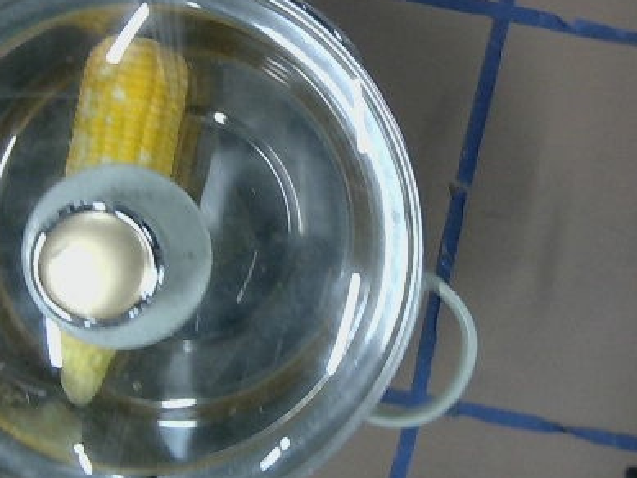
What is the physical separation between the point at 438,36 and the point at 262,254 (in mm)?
163

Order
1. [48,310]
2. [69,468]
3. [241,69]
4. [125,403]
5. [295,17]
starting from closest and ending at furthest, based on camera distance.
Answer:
[48,310] < [295,17] < [69,468] < [241,69] < [125,403]

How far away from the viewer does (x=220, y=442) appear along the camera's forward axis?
348 mm

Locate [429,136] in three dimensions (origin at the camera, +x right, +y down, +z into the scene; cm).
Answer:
(6.6, -6.0, 44.2)

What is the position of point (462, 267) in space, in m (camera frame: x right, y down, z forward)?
(0.086, 0.017, 0.450)

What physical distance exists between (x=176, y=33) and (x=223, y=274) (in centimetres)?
13.6

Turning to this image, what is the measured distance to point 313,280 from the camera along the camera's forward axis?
0.404 m

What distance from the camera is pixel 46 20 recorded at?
1.054 ft

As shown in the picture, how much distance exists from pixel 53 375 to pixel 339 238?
160 mm

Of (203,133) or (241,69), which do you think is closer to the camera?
(241,69)

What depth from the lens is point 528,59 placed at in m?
0.437

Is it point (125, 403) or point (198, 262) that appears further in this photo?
point (125, 403)

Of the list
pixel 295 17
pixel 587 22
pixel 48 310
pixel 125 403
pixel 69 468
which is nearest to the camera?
pixel 48 310

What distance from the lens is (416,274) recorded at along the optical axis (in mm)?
319

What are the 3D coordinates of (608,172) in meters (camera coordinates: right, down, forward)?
(0.172, -0.039, 0.443)

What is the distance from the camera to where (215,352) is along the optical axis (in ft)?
1.363

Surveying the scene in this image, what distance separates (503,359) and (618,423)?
8.0cm

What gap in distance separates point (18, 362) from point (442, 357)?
9.25 inches

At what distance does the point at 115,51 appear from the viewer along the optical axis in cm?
34.5

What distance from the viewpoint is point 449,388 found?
335 mm

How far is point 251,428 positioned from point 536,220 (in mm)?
210

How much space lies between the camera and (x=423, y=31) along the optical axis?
0.436 meters
